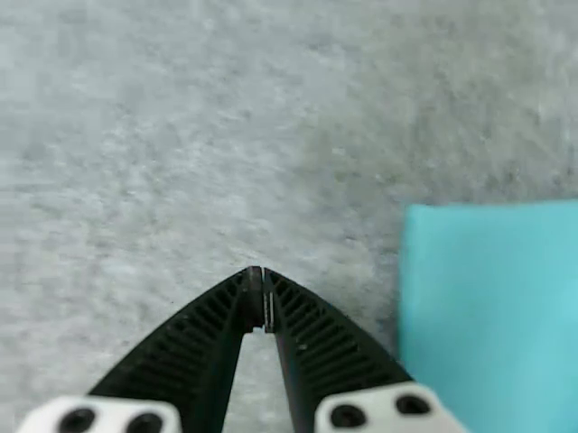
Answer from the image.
depth from camera for point column 309, row 27
(in centimetres) Number only. 15.6
What distance is there between point column 456, row 358 and point column 112, row 308? (in centimetres) Number only. 14.1
How far is point column 159, row 32 from point column 42, row 277? (in centimetres) Number only. 10.5
What's the camera's distance to point column 481, row 139? (in centimetres) Number only. 16.6
From where this photo was taken, how far away is point column 42, row 277? (in centimetres) Number only. 16.3
How far is point column 481, row 139 away from point column 36, row 249? (in centimetres) Number only. 18.2
How far is point column 36, row 249 from me, looking through this camera? (in centimetres) Number only. 16.2
Guess how far point column 456, row 358 is from the lens. (in centimetres) Number only. 16.9
